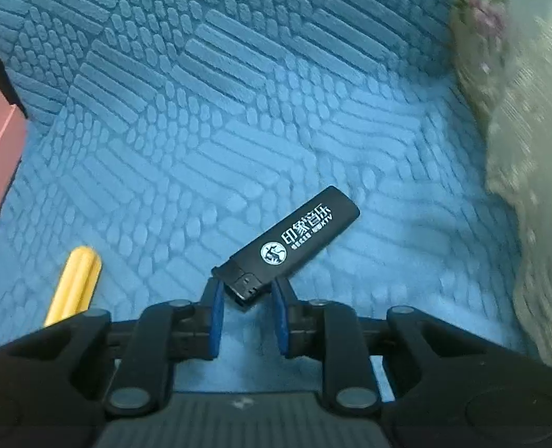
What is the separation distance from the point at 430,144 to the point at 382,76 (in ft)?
0.22

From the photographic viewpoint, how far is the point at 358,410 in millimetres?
56

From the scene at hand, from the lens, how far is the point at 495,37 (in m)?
0.18

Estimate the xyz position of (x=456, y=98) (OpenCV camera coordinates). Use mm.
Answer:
(121, -81, 221)

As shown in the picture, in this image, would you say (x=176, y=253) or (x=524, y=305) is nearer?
(x=524, y=305)

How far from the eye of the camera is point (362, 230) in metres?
0.18

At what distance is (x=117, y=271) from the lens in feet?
0.60

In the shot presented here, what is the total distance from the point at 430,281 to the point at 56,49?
0.28 m

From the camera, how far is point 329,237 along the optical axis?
17.3 cm

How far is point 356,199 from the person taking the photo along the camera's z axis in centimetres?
19.1

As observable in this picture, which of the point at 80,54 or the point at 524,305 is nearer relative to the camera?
the point at 524,305

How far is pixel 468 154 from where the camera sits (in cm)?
19.8

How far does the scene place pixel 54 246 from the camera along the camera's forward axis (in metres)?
0.20

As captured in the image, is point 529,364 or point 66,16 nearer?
point 529,364

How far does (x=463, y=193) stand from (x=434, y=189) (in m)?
0.02

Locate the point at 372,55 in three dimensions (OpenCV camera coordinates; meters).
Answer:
(0.067, -0.112, 0.232)

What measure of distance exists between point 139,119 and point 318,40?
5.29 inches
